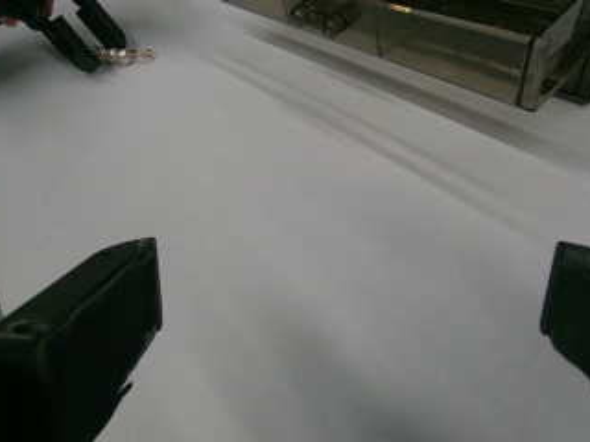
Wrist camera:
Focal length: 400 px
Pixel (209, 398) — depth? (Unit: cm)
15.4 centimeters.

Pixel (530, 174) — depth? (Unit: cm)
17.7 centimeters.

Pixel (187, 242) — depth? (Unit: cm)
20.4 centimeters.

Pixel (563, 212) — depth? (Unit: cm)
16.1 centimeters.

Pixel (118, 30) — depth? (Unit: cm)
33.6 centimeters.

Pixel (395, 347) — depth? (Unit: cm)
14.7 centimeters.

